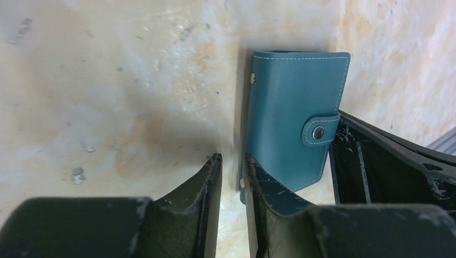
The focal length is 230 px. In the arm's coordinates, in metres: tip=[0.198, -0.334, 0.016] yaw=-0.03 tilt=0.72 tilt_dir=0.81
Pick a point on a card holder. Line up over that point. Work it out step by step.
Card holder: pixel (297, 78)
Where the gripper would land: (226, 154)
Gap right in the picture ≈ 0.037 m
Gap up in the picture ≈ 0.050 m
Picture right, in the arm's axes = (cos(yaw), sin(yaw)) = (cos(-0.03), sin(-0.03)) = (1.000, -0.030)
Picture up, in the arm's axes = (-sin(yaw), cos(yaw)) = (0.030, 1.000)
Move = gap right · picture right + gap up · picture up = 0.037 · (1.000, -0.030) + 0.050 · (0.030, 1.000) = (0.038, 0.049) m
Target = tip + move = (0.198, -0.334) + (0.038, 0.049) = (0.236, -0.285) m
Distance to move = √(0.038² + 0.049²) = 0.062 m
Lined up before the move (within 0.02 m)? 0.062 ≥ 0.02, so no
